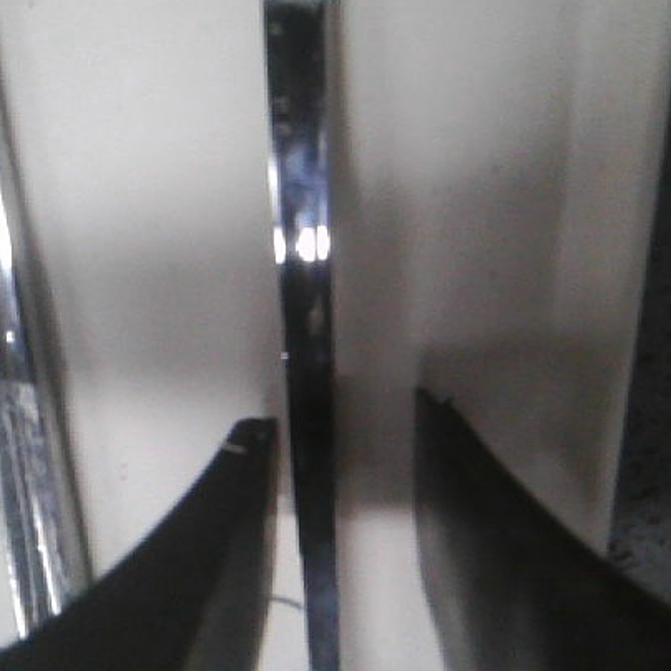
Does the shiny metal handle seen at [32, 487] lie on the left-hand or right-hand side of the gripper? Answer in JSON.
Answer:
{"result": "left"}
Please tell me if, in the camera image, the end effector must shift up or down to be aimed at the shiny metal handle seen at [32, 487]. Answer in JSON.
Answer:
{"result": "down"}
